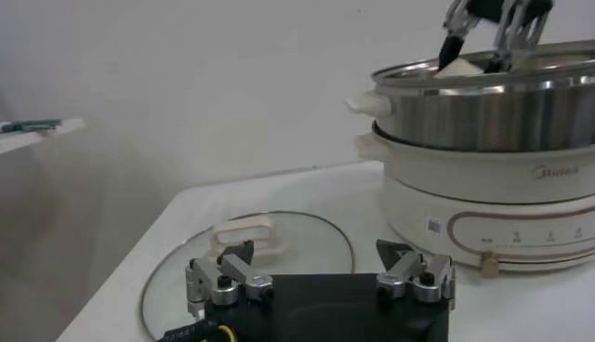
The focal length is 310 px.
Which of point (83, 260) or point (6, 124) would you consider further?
point (83, 260)

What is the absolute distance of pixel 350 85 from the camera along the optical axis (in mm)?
655

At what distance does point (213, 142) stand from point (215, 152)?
24 mm

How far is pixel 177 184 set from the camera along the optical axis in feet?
2.417

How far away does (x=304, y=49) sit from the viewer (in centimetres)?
62.8

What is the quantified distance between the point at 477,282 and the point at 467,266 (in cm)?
2.7

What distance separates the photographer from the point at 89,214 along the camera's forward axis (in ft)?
2.493

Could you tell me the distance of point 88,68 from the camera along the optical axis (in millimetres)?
638

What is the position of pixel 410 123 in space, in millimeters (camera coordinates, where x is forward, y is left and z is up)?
(334, -121, 56)

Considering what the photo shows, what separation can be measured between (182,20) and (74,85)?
27.8 centimetres

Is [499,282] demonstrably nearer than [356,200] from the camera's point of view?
Yes

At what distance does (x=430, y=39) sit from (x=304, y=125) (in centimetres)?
31.7

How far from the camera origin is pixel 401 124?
1.138 ft

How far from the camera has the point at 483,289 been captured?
326 millimetres

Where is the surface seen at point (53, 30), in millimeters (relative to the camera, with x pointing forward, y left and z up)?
(609, 498, 289)

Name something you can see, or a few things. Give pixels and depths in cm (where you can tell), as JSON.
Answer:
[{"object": "small square label", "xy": [432, 225], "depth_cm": 35.6}, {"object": "steamer", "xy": [492, 111], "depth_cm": 27.3}, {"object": "control band", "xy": [522, 240]}, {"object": "knob", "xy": [488, 265], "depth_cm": 32.4}]

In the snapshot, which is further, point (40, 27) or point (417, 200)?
point (40, 27)

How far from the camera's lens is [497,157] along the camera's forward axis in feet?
0.923
